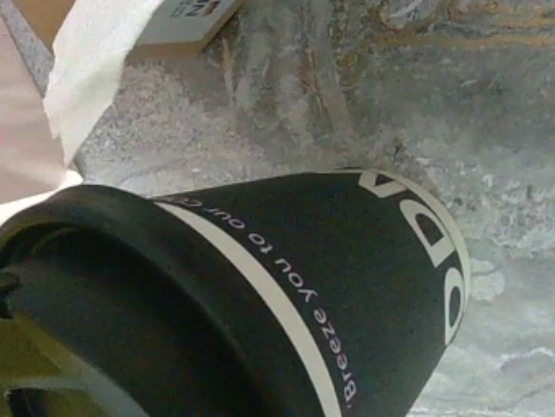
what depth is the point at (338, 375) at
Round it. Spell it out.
eleven centimetres
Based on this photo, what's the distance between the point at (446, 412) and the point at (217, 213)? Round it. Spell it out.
twelve centimetres
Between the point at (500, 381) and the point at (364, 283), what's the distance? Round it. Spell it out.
nine centimetres
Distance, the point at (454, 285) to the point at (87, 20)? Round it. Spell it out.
eleven centimetres
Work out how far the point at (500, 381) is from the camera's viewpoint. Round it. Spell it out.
nineteen centimetres
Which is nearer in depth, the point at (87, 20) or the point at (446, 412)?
the point at (87, 20)
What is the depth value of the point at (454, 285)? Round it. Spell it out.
sixteen centimetres
